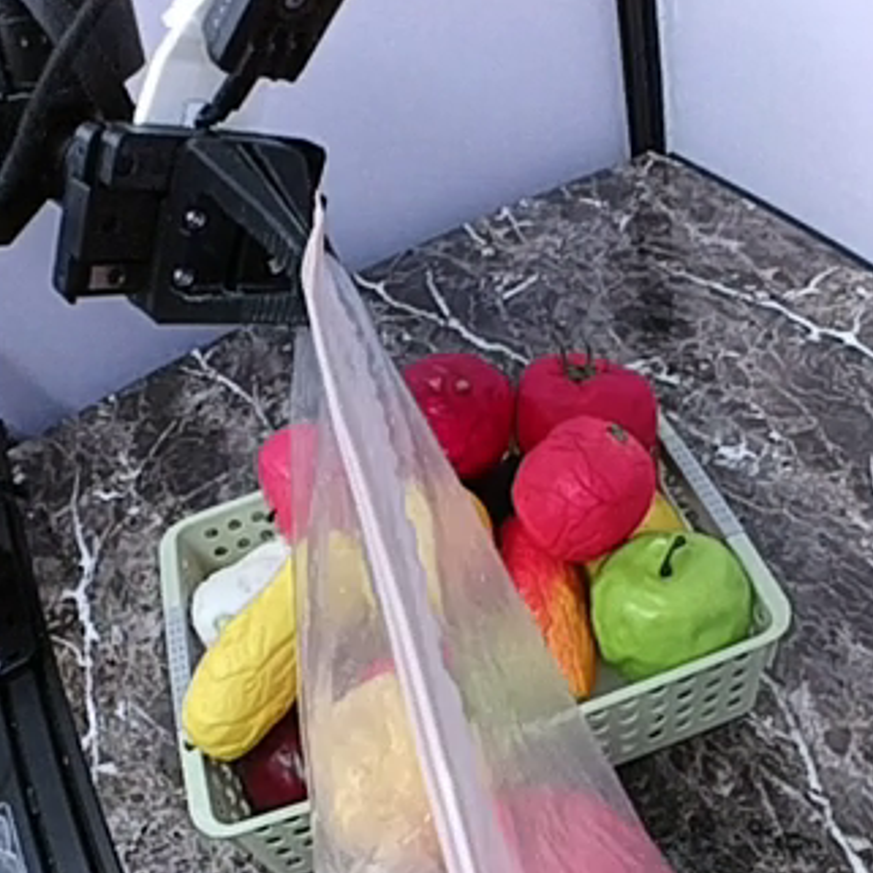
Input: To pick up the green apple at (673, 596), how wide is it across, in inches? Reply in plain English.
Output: The true width of the green apple at (673, 596) is 2.9in.
